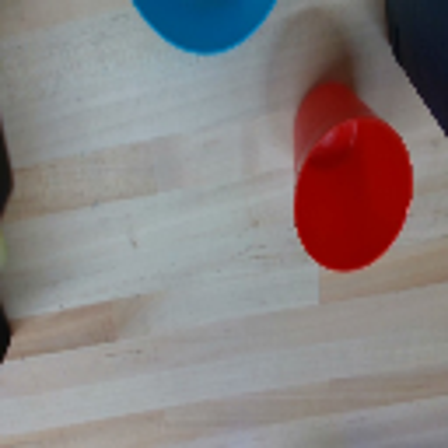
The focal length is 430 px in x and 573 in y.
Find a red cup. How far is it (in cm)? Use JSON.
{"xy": [355, 180], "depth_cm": 33.5}
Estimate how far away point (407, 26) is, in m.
0.279
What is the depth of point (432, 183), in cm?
36.8
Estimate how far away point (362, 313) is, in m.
0.414
